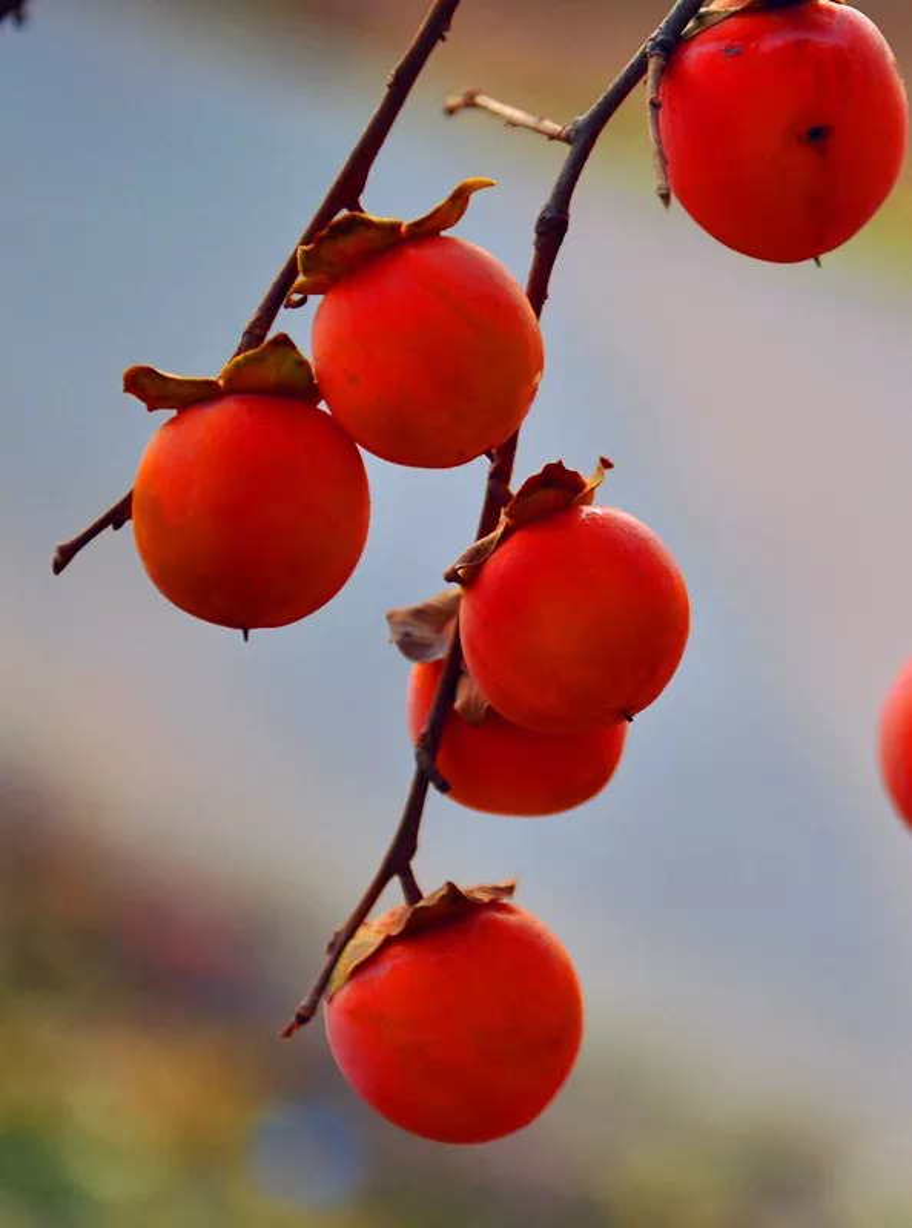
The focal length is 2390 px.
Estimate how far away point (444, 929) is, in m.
0.471
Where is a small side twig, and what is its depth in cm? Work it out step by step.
Pixel: (653, 112)
Opposite edges: (654, 39), (667, 207)
Size in pixels = sqrt((667 - 654)**2 + (207 - 39)**2) = 169 px
True size ~ 3.0 cm
Distance = focal length * true size / size in pixels = 2390 * 3.0 / 169 = 42.4 cm
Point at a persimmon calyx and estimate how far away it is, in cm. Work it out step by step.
Pixel: (370, 241)
Opposite edges: (286, 298), (493, 183)
Size in pixels = sqrt((493 - 286)**2 + (298 - 183)**2) = 237 px
True size ~ 4.2 cm
Distance = focal length * true size / size in pixels = 2390 * 4.2 / 237 = 42.4 cm
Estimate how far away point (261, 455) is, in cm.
42.1
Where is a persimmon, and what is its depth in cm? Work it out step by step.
Pixel: (458, 1023)
Opposite edges: (338, 1066), (578, 983)
Size in pixels = sqrt((578 - 338)**2 + (1066 - 983)**2) = 254 px
True size ~ 4.9 cm
Distance = focal length * true size / size in pixels = 2390 * 4.9 / 254 = 46.1 cm
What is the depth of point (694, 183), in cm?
43.3
